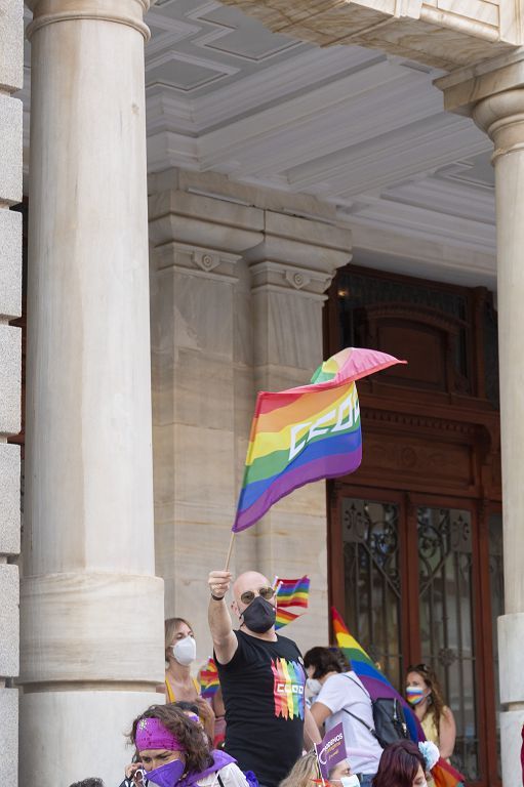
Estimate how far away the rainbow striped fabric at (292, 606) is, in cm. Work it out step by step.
Edge pixels: (277, 578), (277, 630)
Actual span ≈ 36.0 cm
Apparent span = 630 - 578 = 52 px
Focal length ≈ 1700 px
Depth = focal length * actual span / apparent span = 1700 * 36.0 / 52 = 1176.9 cm
